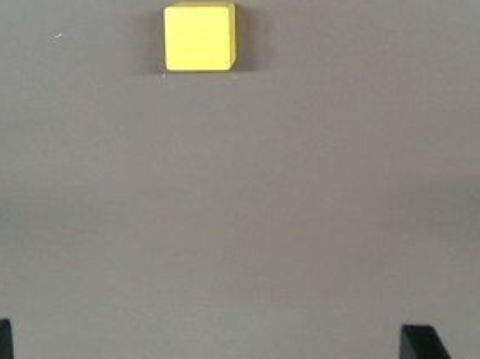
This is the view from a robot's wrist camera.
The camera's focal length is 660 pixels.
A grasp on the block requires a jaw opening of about 6cm.
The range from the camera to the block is 50cm.
